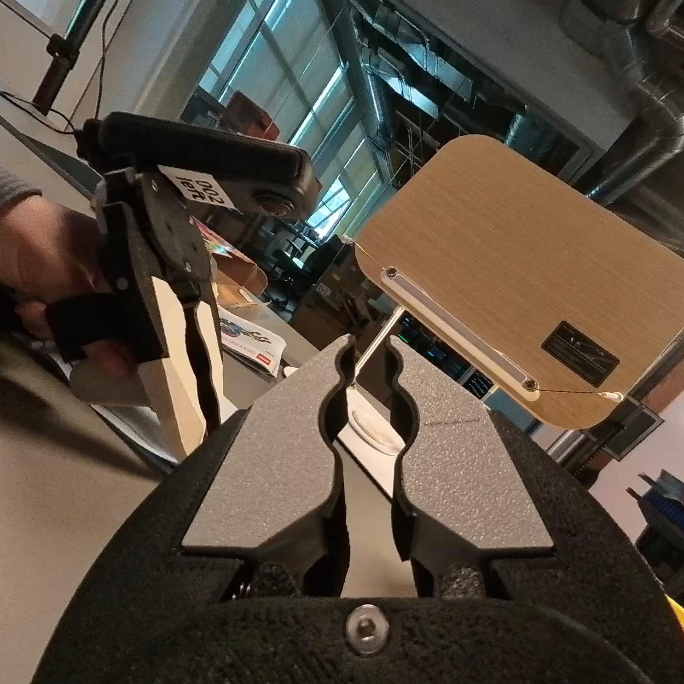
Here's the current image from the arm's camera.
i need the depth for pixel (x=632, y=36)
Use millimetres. 2118
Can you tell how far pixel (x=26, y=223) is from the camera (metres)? 0.190
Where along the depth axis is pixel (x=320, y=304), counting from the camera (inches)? 120.6
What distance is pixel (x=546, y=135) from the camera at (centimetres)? 344.1
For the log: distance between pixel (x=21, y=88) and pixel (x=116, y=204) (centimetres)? 359.8
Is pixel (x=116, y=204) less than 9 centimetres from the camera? no
